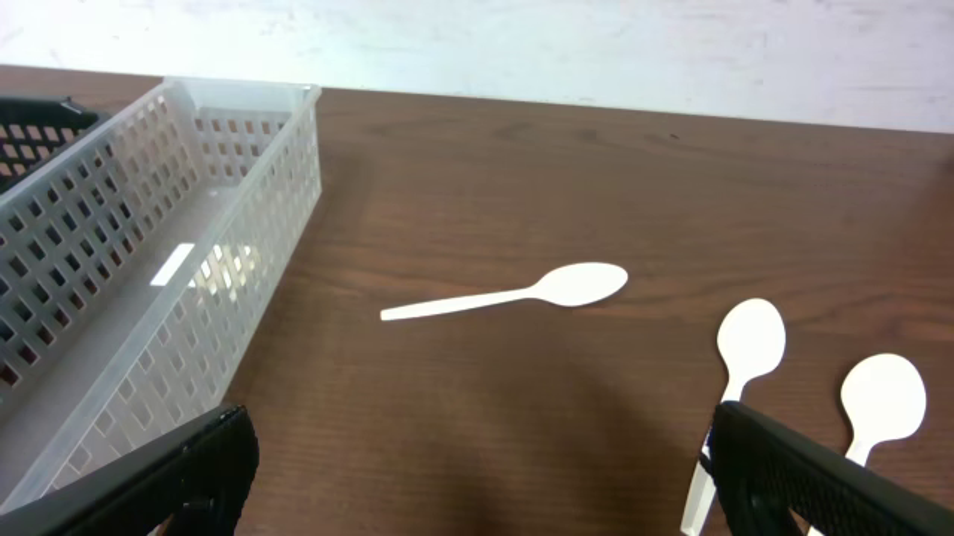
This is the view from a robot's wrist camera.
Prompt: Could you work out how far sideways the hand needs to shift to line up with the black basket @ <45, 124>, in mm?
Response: 294 to the left

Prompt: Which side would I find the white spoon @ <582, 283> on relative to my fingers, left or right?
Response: right

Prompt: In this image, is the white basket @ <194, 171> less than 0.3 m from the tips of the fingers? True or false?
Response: false

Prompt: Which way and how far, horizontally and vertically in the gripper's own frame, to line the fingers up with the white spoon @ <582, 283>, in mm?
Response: 76 to the right / 83 down

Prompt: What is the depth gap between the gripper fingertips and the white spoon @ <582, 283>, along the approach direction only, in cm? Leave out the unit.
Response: 23.6

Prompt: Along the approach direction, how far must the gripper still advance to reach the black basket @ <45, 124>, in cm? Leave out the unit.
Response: 26.5

